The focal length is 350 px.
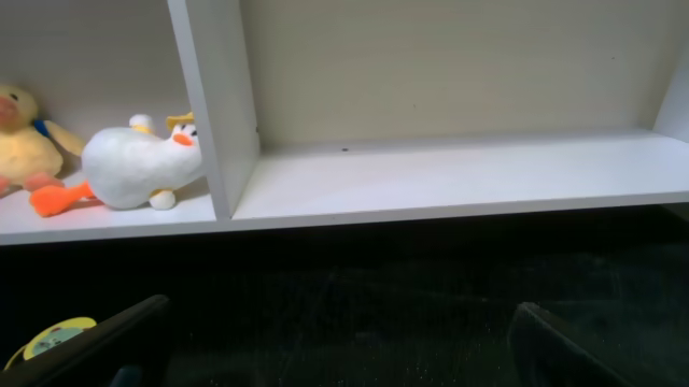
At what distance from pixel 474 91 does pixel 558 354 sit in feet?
1.447

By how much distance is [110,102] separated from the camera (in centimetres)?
42.1

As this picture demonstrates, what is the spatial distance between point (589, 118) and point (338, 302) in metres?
0.434

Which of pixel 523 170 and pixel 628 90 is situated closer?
pixel 523 170

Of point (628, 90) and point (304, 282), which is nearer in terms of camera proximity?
point (304, 282)

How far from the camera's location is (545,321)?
3.33 inches

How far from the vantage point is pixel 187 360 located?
0.292 m

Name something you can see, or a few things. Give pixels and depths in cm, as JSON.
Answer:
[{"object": "white plush duck", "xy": [135, 167], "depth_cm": 31.5}, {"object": "shelf", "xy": [452, 177], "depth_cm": 37.3}]

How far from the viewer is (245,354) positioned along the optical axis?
0.294 m

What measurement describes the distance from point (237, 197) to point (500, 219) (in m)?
0.329

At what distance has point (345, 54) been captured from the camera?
0.431m

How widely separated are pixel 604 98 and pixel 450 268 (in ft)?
1.100

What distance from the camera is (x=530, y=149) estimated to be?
435 millimetres

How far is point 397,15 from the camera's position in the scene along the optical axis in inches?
16.31

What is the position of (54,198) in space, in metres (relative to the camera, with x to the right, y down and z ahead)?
(-0.277, 0.001, 0.336)

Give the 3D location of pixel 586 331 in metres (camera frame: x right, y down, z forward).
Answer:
(0.206, 0.114, 0.296)

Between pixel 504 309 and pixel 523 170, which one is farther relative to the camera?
pixel 523 170

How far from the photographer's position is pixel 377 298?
13.59 inches
